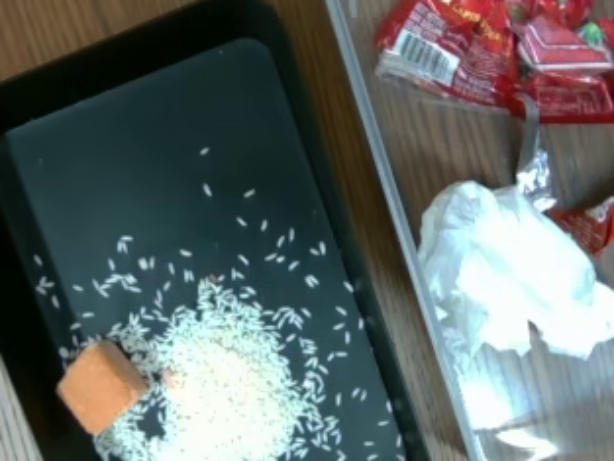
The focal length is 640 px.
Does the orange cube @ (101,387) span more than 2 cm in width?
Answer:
yes
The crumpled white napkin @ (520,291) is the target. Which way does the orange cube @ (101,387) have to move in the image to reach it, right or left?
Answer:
right
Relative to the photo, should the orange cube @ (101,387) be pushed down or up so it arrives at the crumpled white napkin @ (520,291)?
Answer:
up
